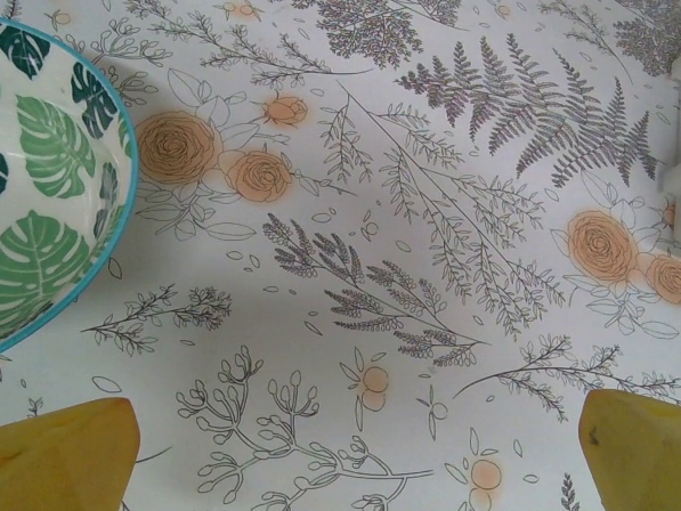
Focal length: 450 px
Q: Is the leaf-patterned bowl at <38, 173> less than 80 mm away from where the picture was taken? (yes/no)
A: No.
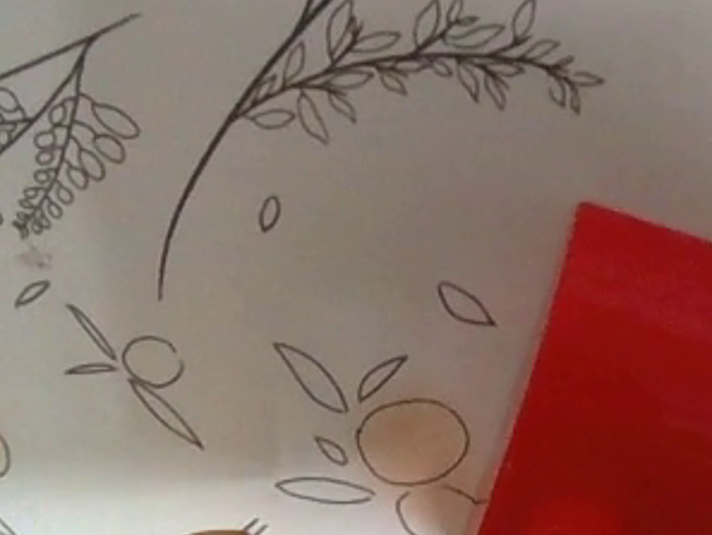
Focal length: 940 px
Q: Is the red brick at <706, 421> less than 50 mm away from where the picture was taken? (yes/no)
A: No.
